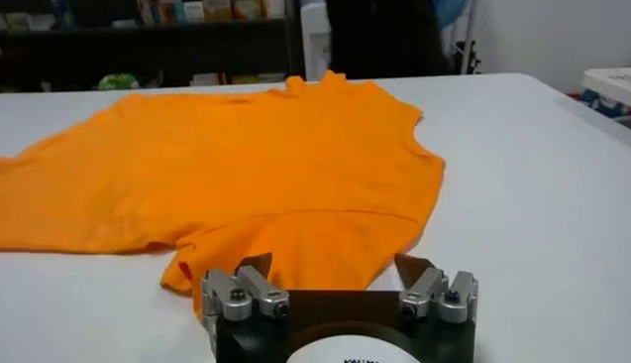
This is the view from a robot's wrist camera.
Q1. Which is closer: the shirt at [256, 168], the spot at pixel [239, 17]?
A1. Of the shirt at [256, 168] and the spot at pixel [239, 17], the shallower in depth is the shirt at [256, 168].

Q2. Looking at this photo, what's the depth of the spot at pixel [15, 45]?
A2. The depth of the spot at pixel [15, 45] is 1.83 metres.

Q3. The spot at pixel [278, 259] or the spot at pixel [553, 80]: which one is nearer the camera?
A3. Of the two, the spot at pixel [278, 259] and the spot at pixel [553, 80], the one nearest the camera is the spot at pixel [278, 259].

Q4. Now find how far the spot at pixel [278, 259] is from the spot at pixel [239, 17].
A4. The 3D distance between the spot at pixel [239, 17] and the spot at pixel [278, 259] comes to 1.72 metres.

